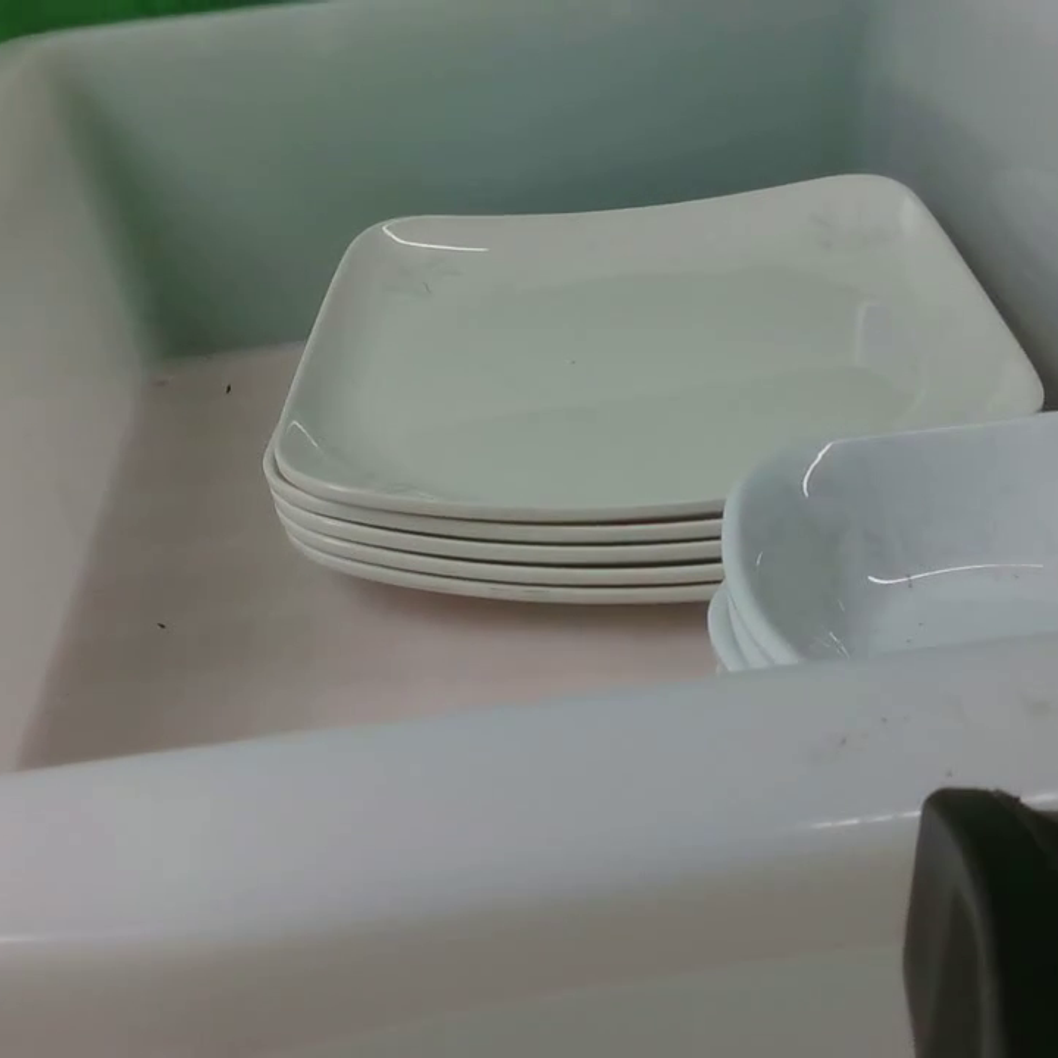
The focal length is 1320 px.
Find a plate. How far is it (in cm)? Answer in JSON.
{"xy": [565, 362], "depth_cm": 49.8}
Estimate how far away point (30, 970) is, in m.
0.142
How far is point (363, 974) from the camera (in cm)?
14.5
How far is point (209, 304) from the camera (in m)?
0.605
